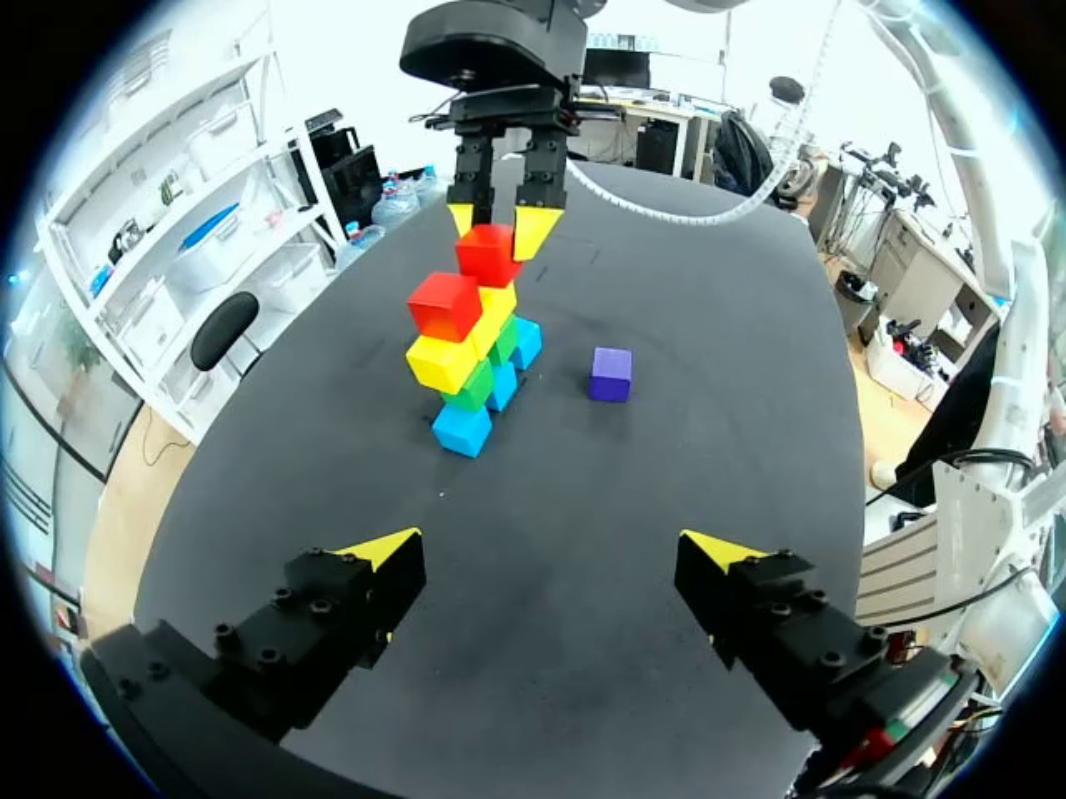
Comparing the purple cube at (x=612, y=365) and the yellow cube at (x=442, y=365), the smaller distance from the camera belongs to the yellow cube.
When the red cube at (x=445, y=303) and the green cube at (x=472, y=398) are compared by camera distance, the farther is the green cube.
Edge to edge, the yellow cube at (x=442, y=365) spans 41 mm.
